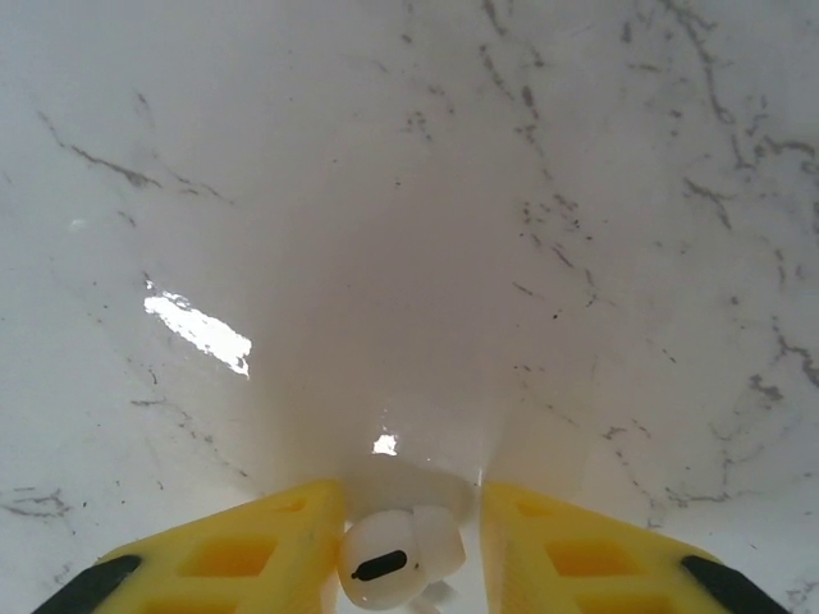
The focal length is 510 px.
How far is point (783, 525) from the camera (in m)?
0.09
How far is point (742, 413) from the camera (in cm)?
8.3
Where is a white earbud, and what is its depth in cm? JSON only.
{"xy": [399, 550], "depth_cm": 8.5}
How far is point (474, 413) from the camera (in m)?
0.09
